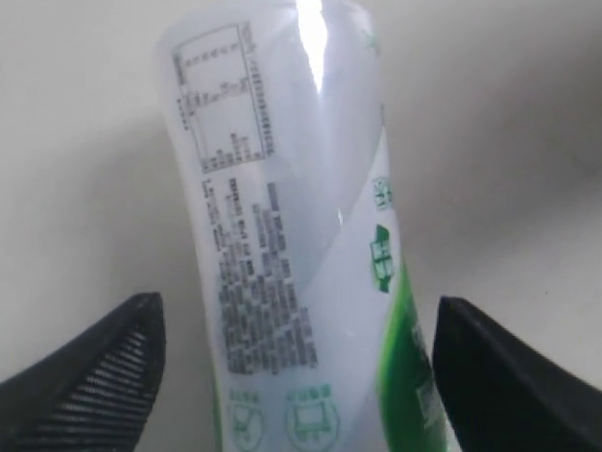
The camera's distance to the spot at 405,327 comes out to twelve centimetres.
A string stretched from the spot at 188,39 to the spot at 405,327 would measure nine centimetres.
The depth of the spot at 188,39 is eleven centimetres.
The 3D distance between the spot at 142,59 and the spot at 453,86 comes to twelve centimetres.
